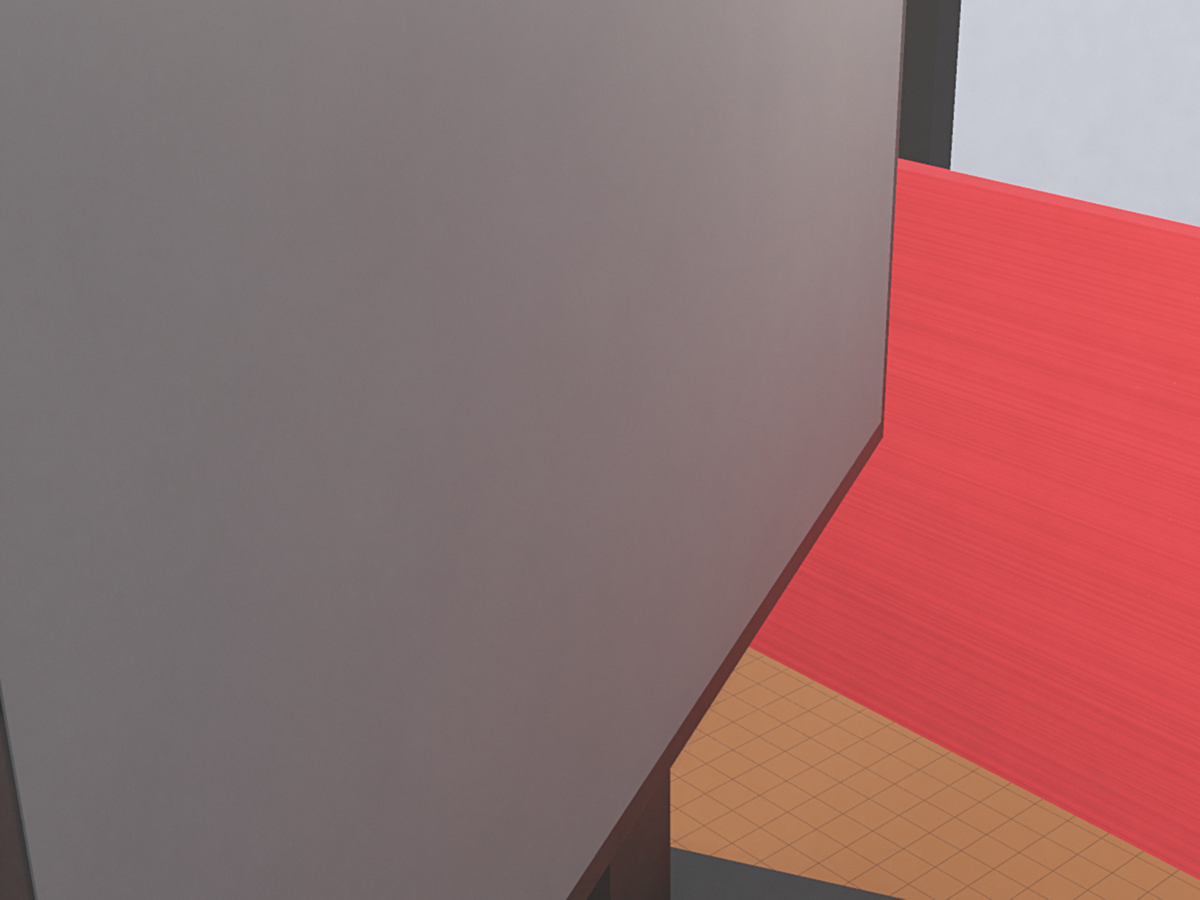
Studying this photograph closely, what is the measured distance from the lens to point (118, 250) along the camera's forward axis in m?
0.256

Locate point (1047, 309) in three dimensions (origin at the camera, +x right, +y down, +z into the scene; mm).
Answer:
(280, -88, 1104)

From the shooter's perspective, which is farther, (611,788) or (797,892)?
(797,892)

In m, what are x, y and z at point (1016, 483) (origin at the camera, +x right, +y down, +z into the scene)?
(0.274, 0.022, 1.161)

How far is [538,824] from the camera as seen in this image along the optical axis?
44.8 cm

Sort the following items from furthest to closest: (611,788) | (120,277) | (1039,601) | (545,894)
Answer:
(1039,601) > (611,788) > (545,894) > (120,277)

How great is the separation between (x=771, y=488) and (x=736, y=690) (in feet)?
0.759

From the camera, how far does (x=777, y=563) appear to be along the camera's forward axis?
0.643 meters

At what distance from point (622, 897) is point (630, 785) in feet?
0.194

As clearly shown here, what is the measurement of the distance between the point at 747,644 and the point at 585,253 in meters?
0.233

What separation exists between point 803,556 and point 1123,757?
56.4cm

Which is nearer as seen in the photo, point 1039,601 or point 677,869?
point 677,869

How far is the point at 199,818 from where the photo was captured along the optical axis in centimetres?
29.7

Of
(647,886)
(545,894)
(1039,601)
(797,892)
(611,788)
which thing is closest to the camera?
(545,894)

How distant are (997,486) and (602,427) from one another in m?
0.768

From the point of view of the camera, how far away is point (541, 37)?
1.262ft

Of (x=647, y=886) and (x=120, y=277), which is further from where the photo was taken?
(x=647, y=886)

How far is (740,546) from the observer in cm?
59.2

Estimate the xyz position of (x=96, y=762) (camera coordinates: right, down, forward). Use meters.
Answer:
(-0.076, 0.047, 0.267)

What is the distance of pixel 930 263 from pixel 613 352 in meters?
0.751

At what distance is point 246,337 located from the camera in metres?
0.290

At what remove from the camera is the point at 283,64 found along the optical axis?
29.0cm

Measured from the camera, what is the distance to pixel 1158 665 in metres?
1.113
